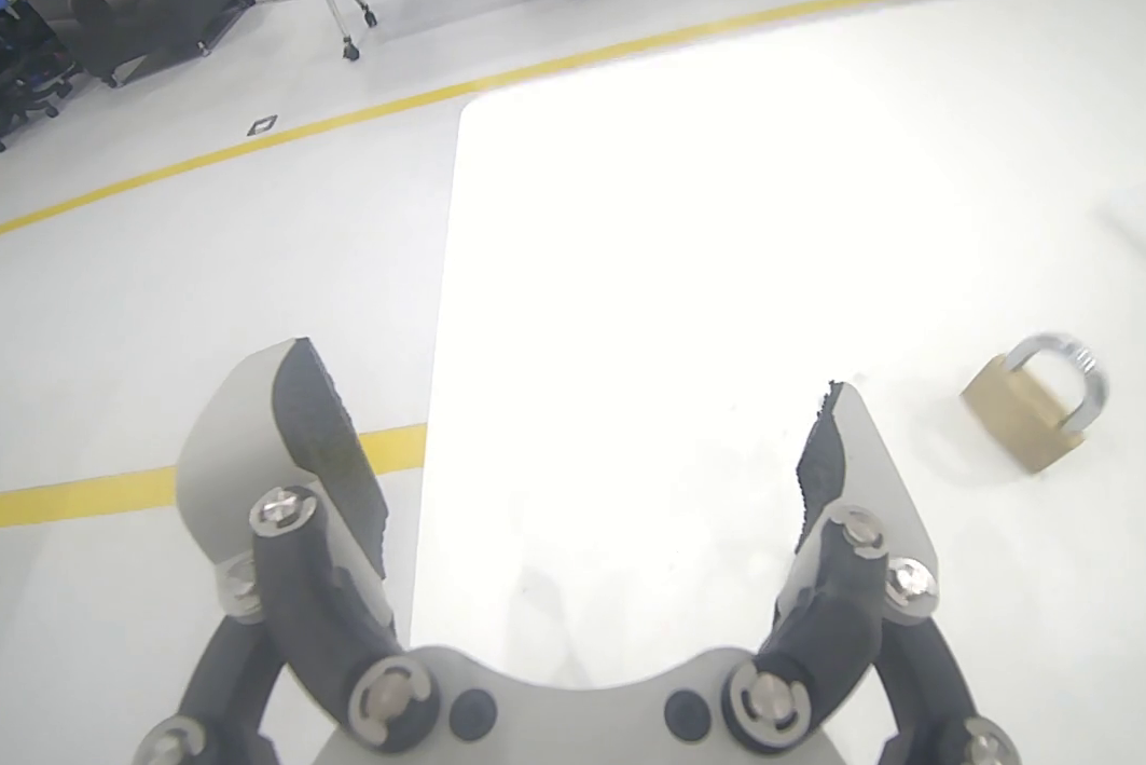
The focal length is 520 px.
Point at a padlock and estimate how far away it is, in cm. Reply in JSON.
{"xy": [1035, 413], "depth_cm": 19.5}
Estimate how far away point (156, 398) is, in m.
1.278
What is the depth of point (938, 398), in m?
0.235
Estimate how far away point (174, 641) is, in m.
0.908
